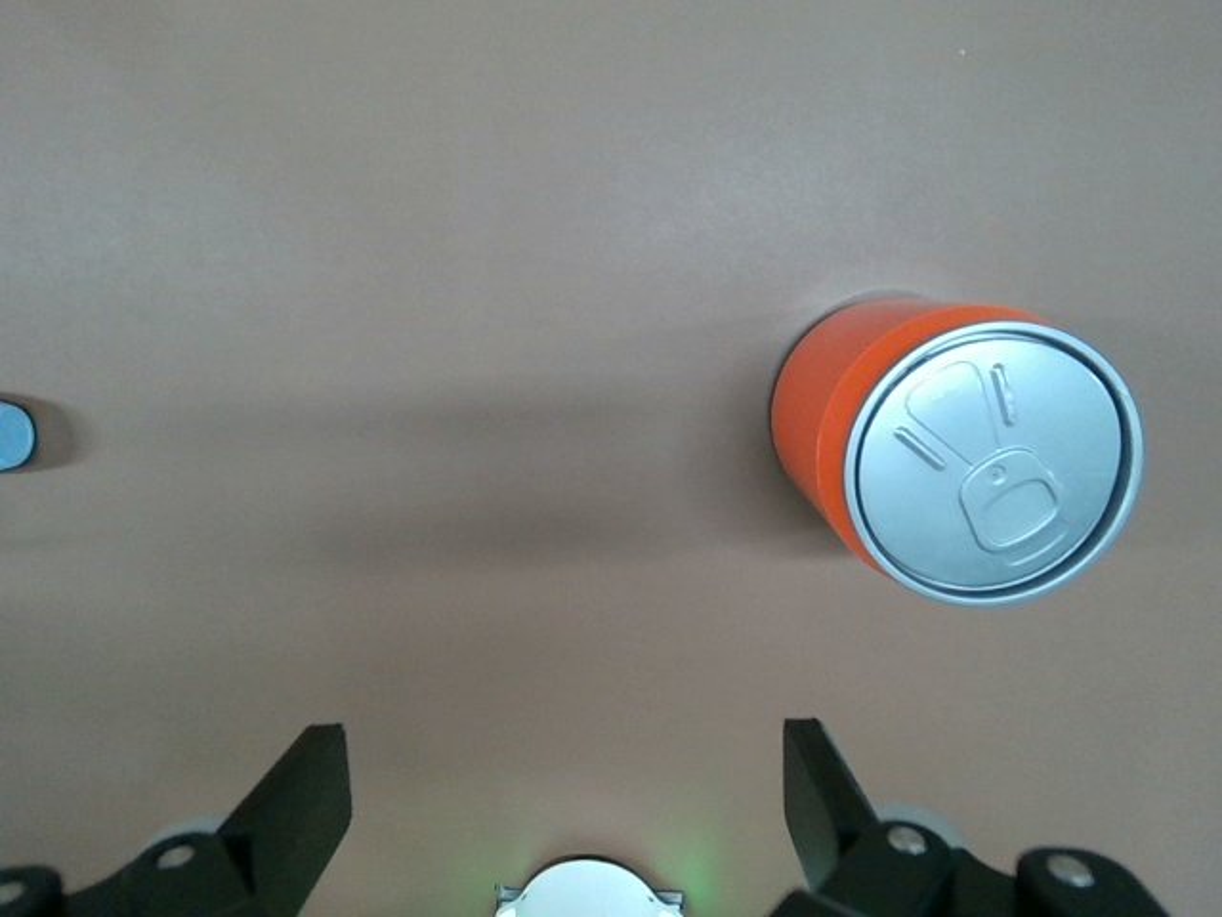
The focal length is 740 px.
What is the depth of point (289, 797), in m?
0.124
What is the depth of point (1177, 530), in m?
0.615
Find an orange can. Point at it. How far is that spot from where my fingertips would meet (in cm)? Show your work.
Where the fingertips would meet: at (567, 730), depth ~ 16.4 cm
Orange can: at (961, 438), depth ~ 41.4 cm
Ahead = object depth - fingertip depth = 41.4 - 16.4 = 25.0 cm
Right of the fingertips ~ 20.5 cm
Down from the fingertips ~ -7.3 cm
Straight-line distance = sqrt(ahead**2 + right**2 + down**2) = sqrt(25.0**2 + 20.5**2 + (-7.3)**2) = 33.1 cm
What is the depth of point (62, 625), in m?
0.690
